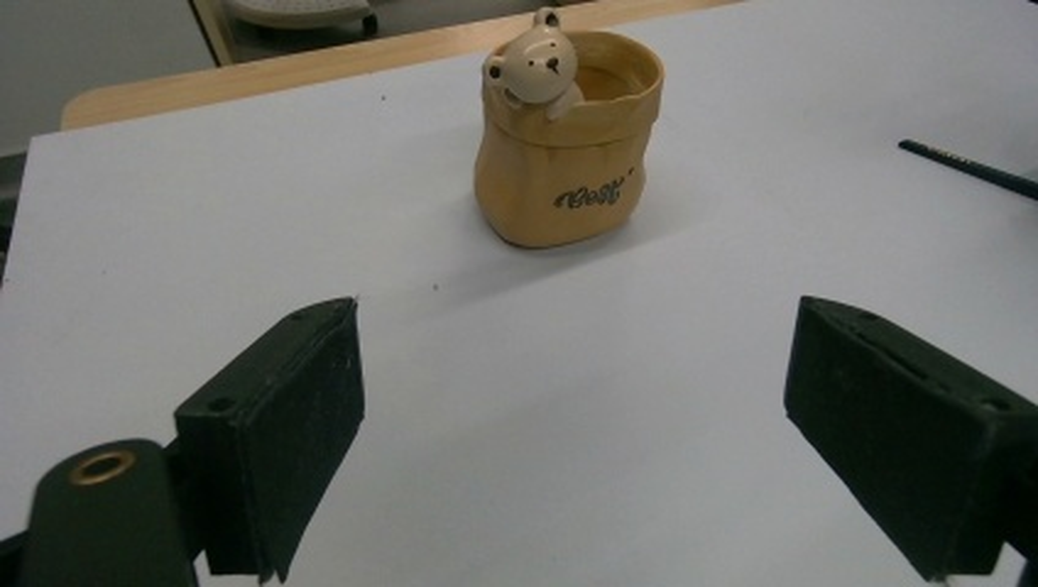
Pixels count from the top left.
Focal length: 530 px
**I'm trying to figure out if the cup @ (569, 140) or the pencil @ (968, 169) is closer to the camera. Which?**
cup

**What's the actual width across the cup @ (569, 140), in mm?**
74

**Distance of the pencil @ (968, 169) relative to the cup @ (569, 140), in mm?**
264

